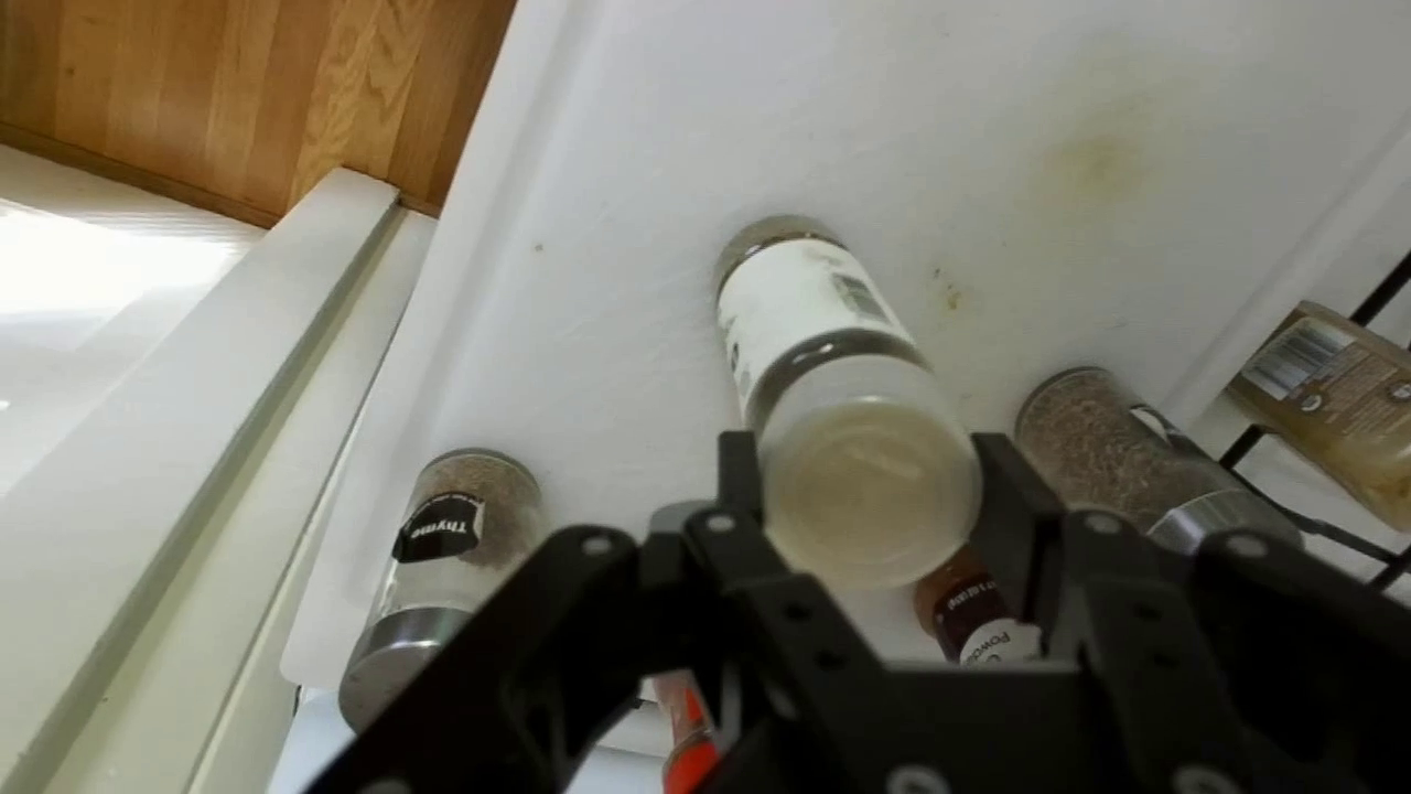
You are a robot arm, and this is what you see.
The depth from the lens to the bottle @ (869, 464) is 15 centimetres.
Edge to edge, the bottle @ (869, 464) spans 4 centimetres.
